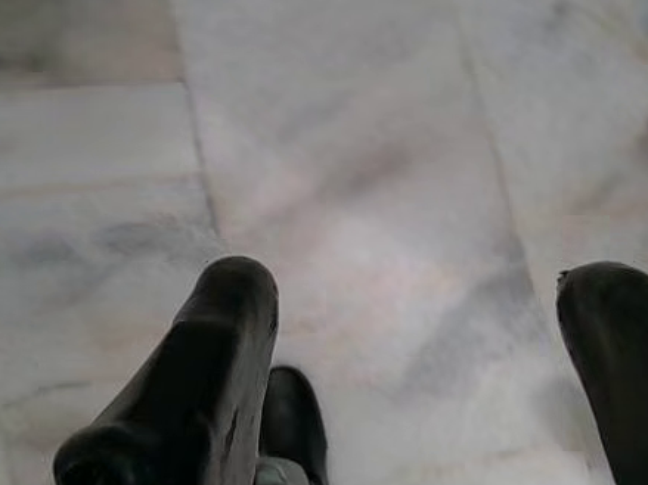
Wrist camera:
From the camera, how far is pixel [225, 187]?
around 65.6 cm

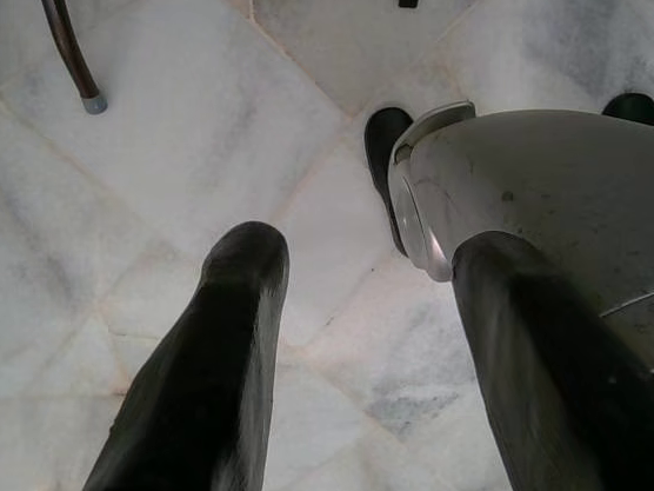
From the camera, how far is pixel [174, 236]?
around 62.7 cm

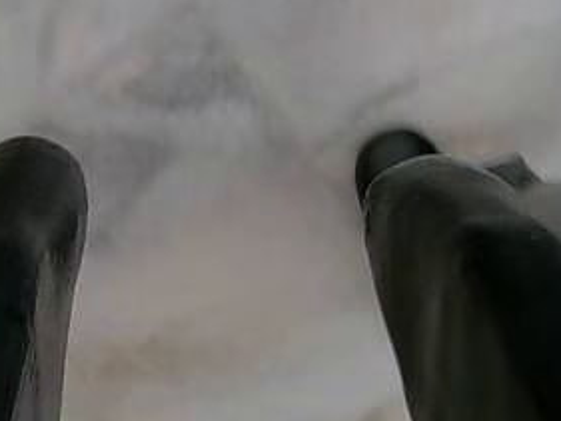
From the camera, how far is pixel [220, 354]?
around 67.5 cm

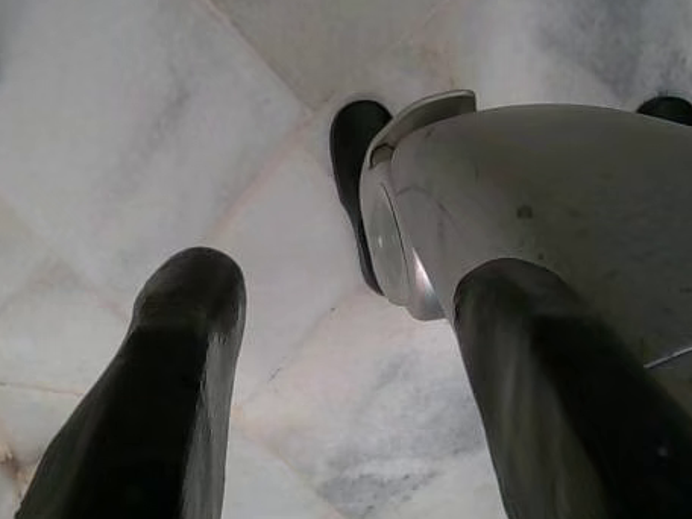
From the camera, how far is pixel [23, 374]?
around 62.2 cm

